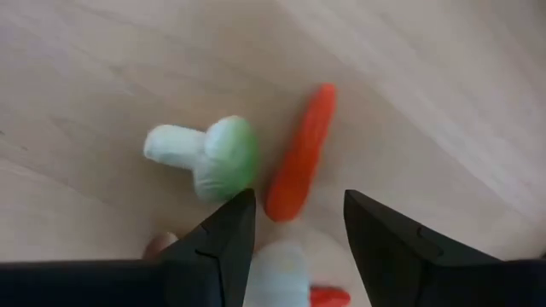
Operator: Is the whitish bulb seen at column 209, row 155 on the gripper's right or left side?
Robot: left
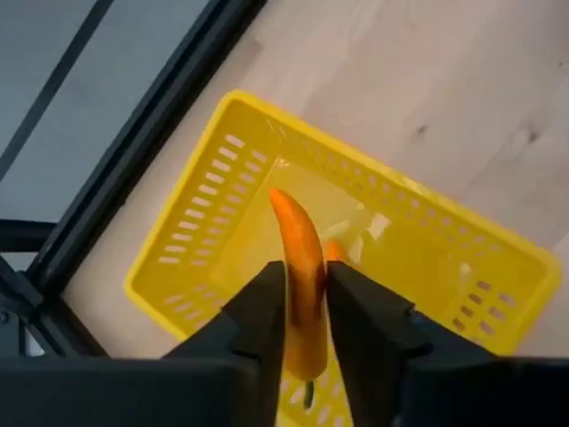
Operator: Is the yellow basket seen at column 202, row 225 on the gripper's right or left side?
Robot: left
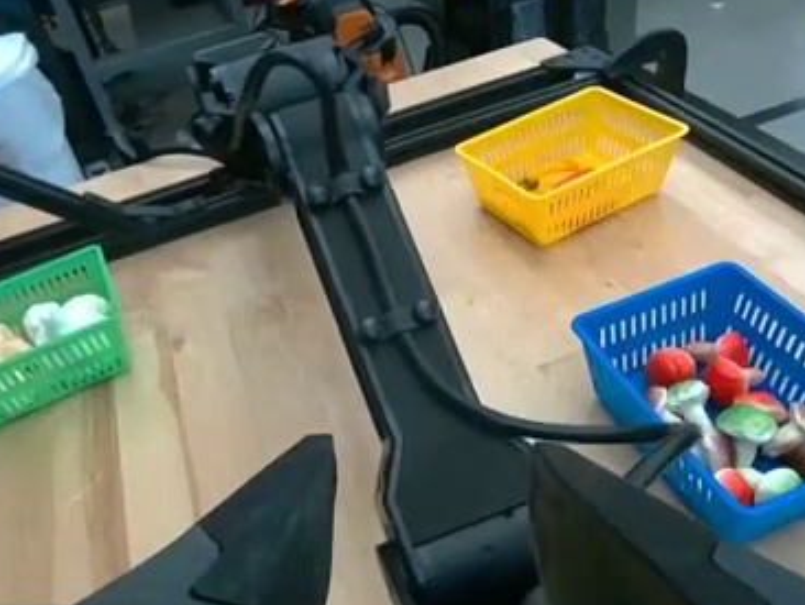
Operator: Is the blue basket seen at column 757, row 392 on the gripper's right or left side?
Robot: right
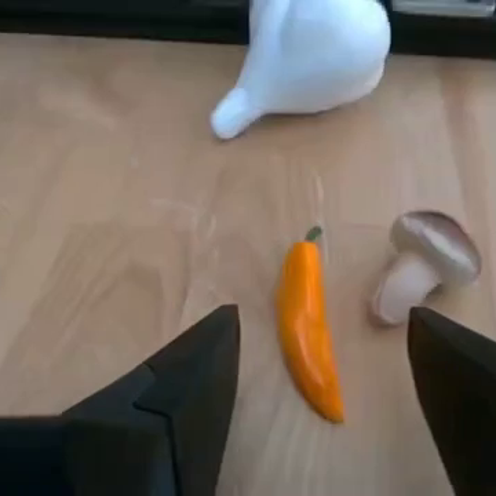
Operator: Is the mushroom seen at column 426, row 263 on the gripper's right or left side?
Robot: right
